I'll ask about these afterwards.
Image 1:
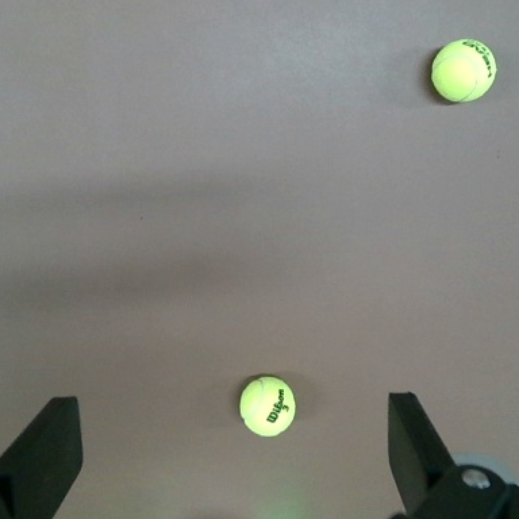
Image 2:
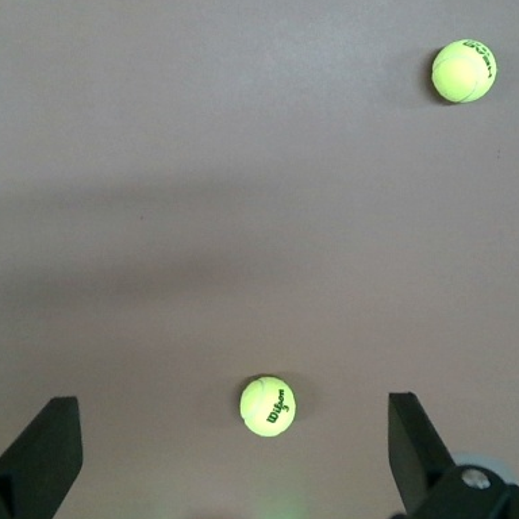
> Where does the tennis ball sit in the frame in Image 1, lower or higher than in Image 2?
lower
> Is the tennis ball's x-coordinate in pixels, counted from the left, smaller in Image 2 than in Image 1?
no
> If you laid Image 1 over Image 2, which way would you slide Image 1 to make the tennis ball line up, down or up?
up
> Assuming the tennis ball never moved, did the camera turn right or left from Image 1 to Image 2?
left
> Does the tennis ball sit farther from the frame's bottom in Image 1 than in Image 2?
no
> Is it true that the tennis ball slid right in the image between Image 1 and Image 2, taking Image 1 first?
yes
